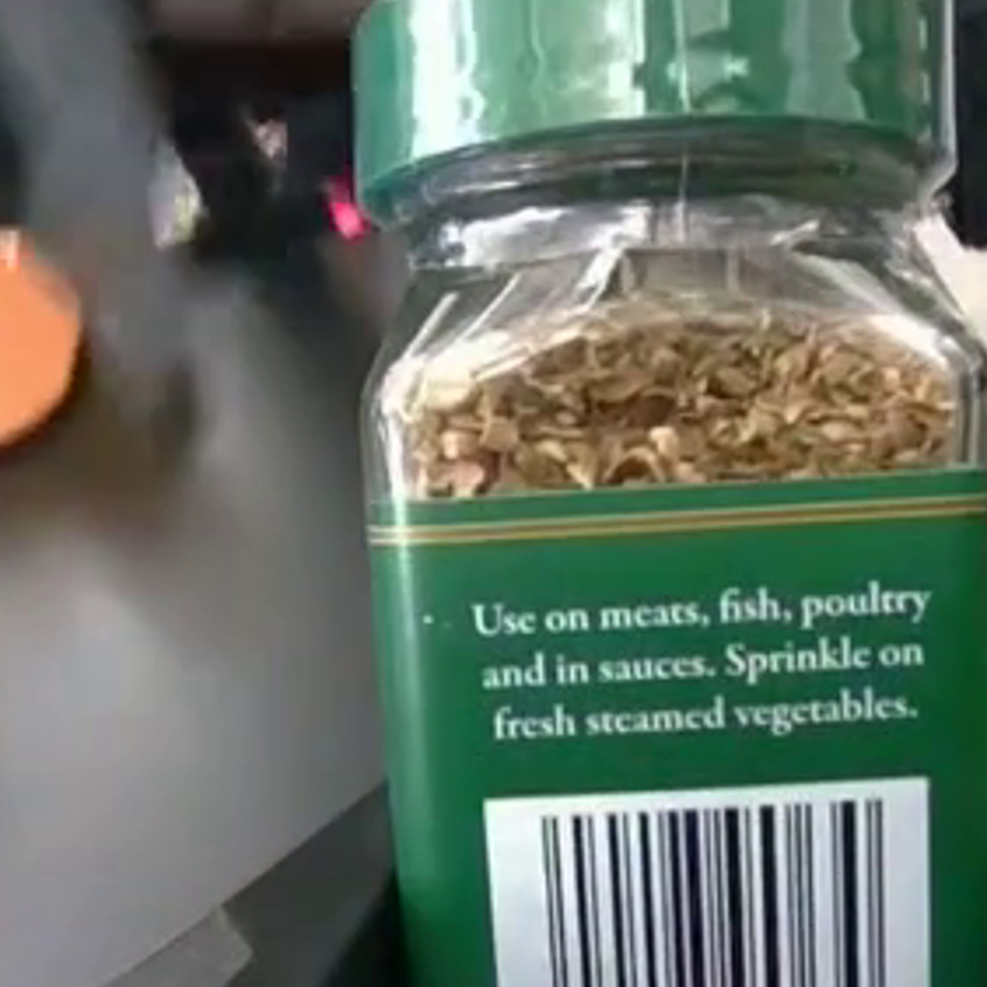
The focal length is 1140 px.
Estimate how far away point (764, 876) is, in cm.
7.7
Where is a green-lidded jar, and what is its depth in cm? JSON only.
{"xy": [680, 404], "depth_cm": 7.5}
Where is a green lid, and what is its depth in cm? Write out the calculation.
Position in the image: (502, 61)
Endpoints: (358, 99), (943, 99)
Apparent size = 943 - 358 = 585 px
Real size ≈ 4.1 cm
Distance from the camera = focal length × real size / apparent size = 1140 × 4.1 / 585 = 8.0 cm
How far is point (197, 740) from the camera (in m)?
0.489
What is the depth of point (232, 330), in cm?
71.1
